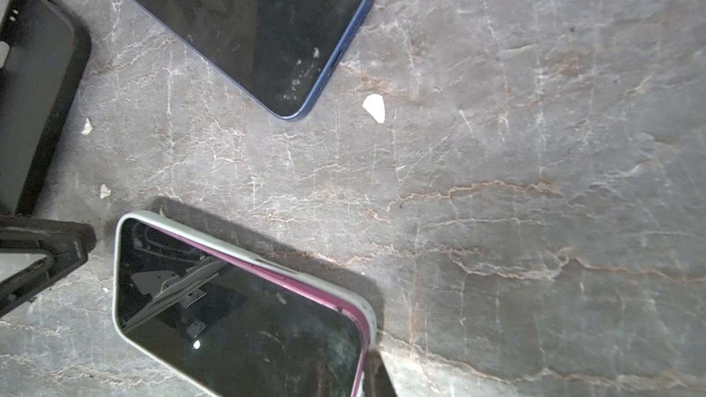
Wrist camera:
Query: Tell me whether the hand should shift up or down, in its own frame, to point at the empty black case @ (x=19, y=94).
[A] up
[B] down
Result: A
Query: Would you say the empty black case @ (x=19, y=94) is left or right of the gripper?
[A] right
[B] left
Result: B
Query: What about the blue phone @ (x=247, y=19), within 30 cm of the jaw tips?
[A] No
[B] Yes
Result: B
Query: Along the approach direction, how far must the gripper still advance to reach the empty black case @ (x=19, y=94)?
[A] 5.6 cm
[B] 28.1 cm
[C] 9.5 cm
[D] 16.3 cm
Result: D
